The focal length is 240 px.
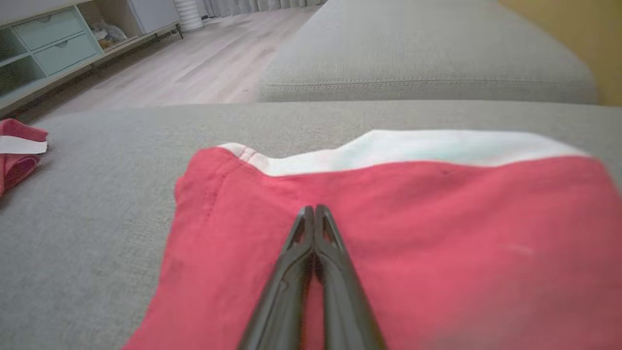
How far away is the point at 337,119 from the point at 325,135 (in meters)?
0.030

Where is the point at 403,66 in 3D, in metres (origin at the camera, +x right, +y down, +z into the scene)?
(0.140, -0.196, 0.363)

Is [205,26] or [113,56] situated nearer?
[113,56]

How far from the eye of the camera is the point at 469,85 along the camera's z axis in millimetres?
337

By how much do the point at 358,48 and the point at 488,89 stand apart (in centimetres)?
21.0

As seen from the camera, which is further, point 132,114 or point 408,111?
point 132,114

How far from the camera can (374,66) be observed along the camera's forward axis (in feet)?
1.226

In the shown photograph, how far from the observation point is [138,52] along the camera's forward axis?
2.293 m

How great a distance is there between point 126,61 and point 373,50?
2.645 meters

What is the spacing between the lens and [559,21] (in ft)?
1.436

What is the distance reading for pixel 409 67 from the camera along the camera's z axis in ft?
1.182

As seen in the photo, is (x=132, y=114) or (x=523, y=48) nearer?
(x=132, y=114)

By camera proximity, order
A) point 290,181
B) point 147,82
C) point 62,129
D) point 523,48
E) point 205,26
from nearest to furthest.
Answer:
point 290,181 → point 62,129 → point 523,48 → point 147,82 → point 205,26

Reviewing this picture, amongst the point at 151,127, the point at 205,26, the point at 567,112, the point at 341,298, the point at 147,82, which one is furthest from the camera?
the point at 205,26

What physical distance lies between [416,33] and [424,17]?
0.302 feet

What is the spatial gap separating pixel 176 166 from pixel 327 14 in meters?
0.635

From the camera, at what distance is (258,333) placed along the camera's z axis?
0.182ft

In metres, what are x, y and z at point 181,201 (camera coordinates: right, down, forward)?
(-0.059, 0.003, 0.109)

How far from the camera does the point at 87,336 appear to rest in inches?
3.93

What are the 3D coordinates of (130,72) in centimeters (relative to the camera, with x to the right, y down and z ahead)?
(-139.8, -95.1, 181.8)

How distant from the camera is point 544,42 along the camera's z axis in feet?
1.210

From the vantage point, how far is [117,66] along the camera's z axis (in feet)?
6.624

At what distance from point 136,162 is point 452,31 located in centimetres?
50.2
